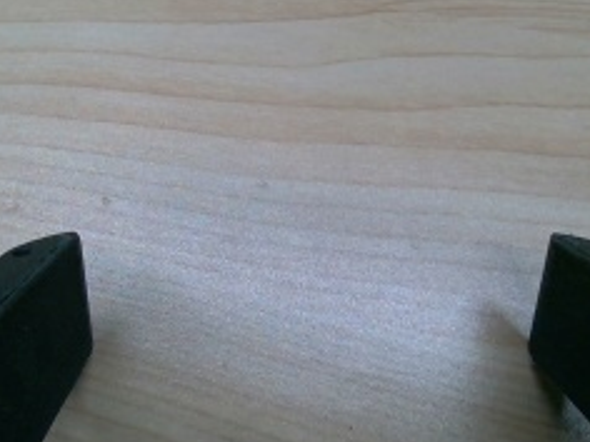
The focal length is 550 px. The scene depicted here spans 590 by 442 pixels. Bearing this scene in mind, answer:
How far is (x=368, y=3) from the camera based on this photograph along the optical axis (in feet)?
0.483

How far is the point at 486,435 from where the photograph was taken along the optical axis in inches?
3.74

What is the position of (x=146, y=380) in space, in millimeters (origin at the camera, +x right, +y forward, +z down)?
(-27, 96, 29)

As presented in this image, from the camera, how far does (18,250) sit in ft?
0.259

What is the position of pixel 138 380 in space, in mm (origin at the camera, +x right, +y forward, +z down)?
(-28, 96, 29)

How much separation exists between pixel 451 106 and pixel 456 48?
19 millimetres

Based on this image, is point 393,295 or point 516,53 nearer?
point 393,295

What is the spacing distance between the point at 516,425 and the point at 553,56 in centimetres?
9.3

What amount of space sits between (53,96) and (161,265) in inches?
2.08

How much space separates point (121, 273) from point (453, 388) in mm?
67

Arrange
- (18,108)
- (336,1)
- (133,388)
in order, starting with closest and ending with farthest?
(133,388)
(18,108)
(336,1)

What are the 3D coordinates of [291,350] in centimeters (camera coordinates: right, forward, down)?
(-0.1, 10.0, 2.4)

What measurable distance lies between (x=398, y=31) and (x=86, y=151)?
0.083m

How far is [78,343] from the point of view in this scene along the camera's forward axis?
90 mm

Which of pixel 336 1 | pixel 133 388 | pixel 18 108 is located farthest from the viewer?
pixel 336 1

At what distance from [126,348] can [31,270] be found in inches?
1.23

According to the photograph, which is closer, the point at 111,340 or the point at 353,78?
the point at 111,340

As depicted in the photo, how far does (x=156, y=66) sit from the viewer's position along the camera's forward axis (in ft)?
0.435

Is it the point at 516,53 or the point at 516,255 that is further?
the point at 516,53

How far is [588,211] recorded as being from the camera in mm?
119

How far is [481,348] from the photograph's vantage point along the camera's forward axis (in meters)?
0.103

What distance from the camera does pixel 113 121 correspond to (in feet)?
0.406

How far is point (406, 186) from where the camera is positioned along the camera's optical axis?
0.120 m
